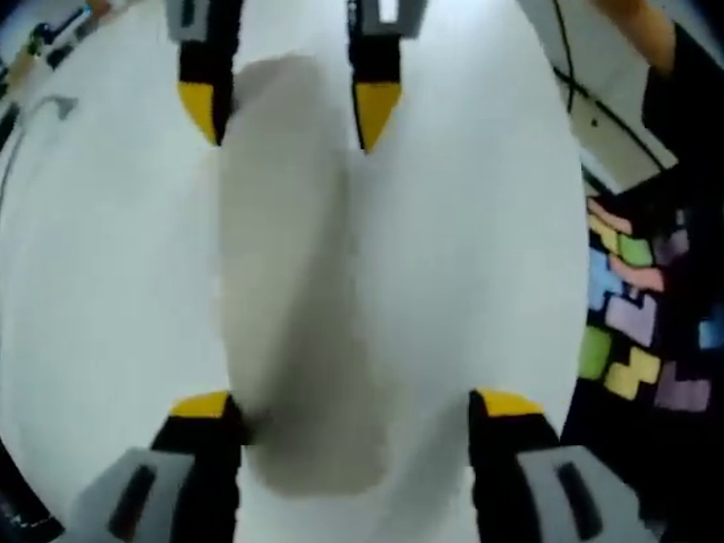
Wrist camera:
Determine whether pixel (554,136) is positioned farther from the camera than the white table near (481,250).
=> Yes
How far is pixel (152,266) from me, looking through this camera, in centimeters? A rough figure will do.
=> Approx. 13 centimeters
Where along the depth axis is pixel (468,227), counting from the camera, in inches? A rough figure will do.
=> Approx. 6 inches
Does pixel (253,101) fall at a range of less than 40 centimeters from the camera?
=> Yes
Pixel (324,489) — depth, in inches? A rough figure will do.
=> Approx. 4 inches
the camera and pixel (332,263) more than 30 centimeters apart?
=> No
